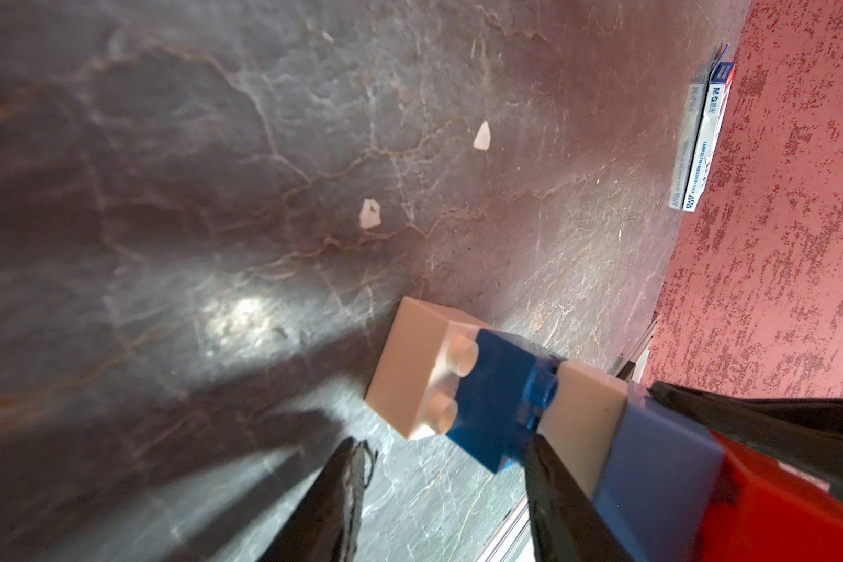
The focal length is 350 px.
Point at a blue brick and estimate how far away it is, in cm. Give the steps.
Location: (507, 390)
Edges: (459, 383), (539, 419)
Apparent span = √((539 - 459)² + (419 - 383)²) = 88 px
True span ≈ 2.5 cm
Depth = focal length × true span / apparent span = 350 × 2.5 / 88 = 9.9 cm
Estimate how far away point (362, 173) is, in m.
0.083
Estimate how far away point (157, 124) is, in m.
0.053
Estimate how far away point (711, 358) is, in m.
0.649
